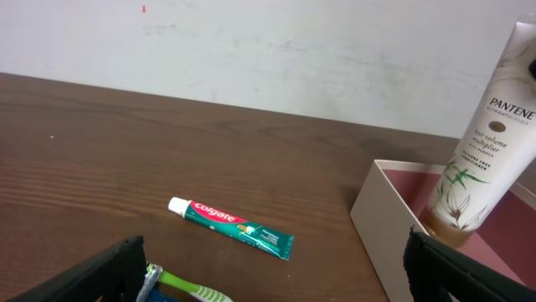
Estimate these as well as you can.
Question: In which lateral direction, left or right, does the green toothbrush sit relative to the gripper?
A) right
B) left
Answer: B) left

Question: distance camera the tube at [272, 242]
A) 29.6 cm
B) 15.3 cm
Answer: A) 29.6 cm

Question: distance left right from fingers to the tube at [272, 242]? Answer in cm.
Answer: 0.3 cm to the right

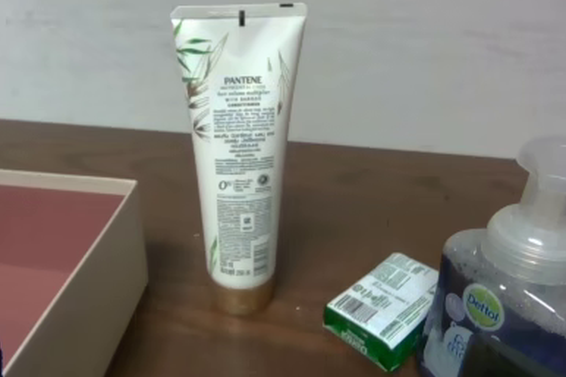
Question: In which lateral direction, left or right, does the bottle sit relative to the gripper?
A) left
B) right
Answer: B) right

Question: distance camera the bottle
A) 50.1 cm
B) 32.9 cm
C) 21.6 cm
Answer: C) 21.6 cm

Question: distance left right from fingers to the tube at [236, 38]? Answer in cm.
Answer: 0.6 cm to the right

